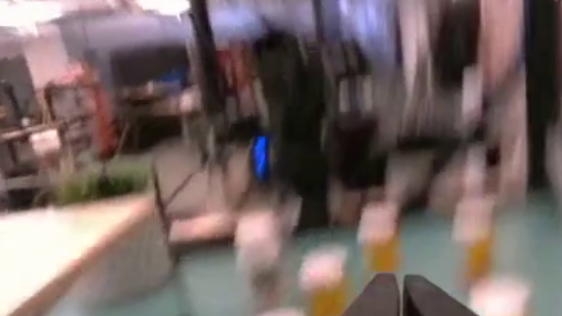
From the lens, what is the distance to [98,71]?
2.745m

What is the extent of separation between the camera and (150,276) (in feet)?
2.059

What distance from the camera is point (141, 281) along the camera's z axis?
626 millimetres

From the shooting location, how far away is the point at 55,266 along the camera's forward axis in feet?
1.337

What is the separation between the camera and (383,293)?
0.088m
